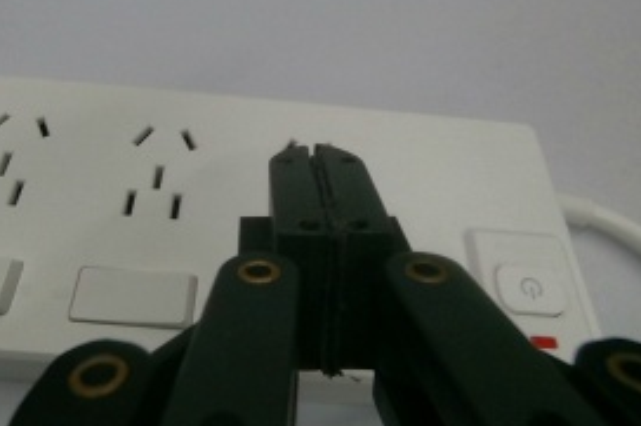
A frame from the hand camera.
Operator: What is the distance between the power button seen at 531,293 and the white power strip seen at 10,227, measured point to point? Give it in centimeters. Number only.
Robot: 13.7
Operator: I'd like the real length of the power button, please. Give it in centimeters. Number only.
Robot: 1.8
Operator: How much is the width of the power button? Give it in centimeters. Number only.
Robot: 1.3
